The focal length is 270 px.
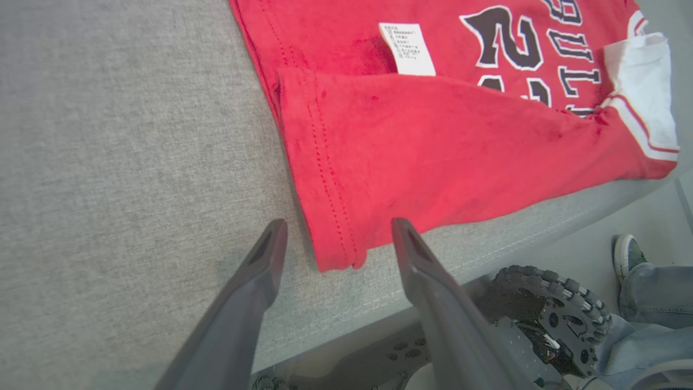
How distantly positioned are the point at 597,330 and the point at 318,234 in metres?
0.622

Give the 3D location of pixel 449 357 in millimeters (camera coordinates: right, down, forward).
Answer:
(24, 35, 61)

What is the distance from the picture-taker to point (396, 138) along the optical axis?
0.458 ft

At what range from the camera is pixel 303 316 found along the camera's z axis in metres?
0.131

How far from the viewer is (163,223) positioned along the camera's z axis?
0.111 m

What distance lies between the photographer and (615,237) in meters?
0.677

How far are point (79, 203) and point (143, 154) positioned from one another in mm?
31

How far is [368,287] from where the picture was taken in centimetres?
14.6

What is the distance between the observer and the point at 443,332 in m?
0.064

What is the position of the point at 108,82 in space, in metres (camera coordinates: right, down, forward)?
(-0.100, -0.053, 0.108)

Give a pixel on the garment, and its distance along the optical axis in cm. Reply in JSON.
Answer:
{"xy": [433, 146], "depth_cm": 15.0}

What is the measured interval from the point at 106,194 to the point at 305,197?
80 millimetres

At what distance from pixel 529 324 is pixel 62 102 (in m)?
0.619

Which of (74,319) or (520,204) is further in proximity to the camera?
(520,204)

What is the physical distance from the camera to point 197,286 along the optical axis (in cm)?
11.3

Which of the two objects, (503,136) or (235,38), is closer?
(235,38)

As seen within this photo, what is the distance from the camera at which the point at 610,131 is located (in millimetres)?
209

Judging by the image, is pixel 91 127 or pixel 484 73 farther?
pixel 484 73
